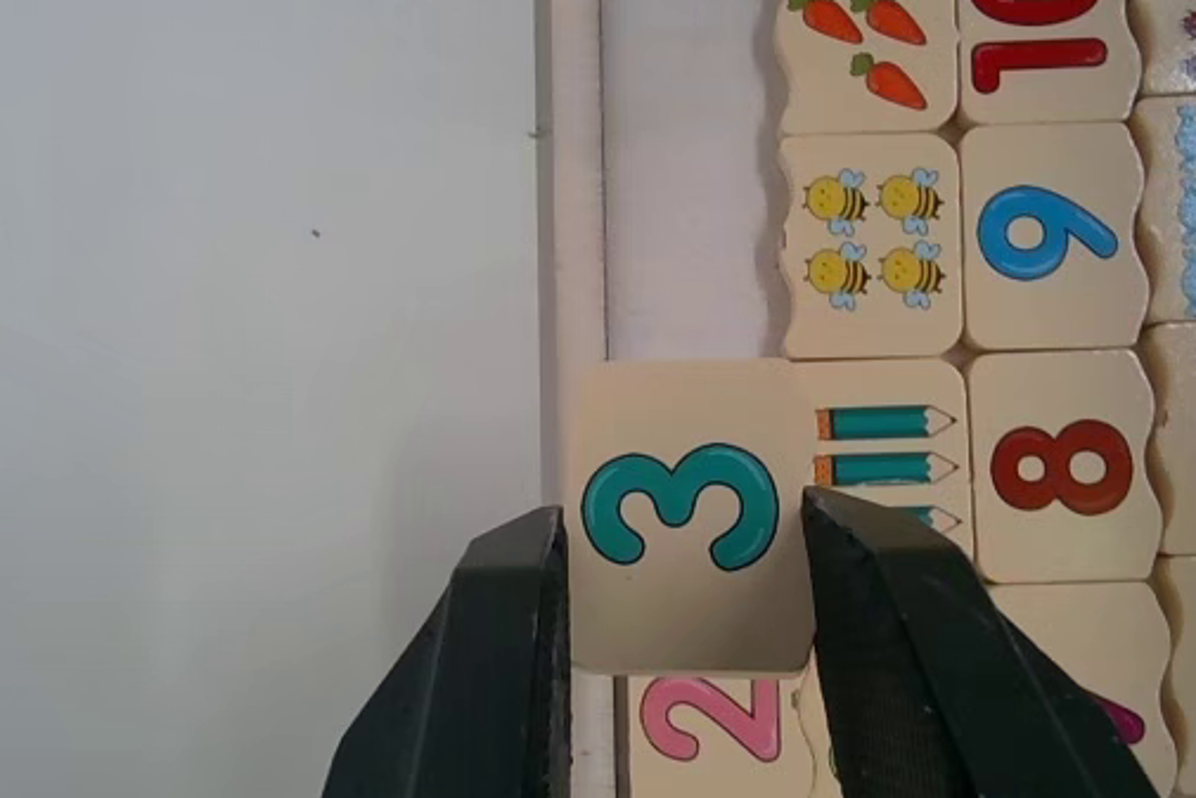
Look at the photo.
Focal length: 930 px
Tell me if the small tile at pixel x=1057, y=280 is wider than 5 cm. (yes/no)
Answer:
No
